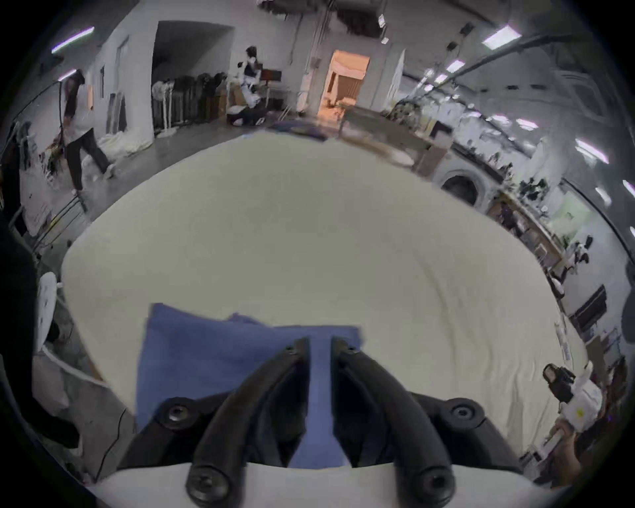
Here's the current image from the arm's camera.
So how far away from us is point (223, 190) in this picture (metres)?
Close to 0.349 m.
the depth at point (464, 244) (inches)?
Roughly 18.9 in from the viewpoint.
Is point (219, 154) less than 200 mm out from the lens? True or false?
false
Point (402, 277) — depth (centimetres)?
It's 31.6 cm away.
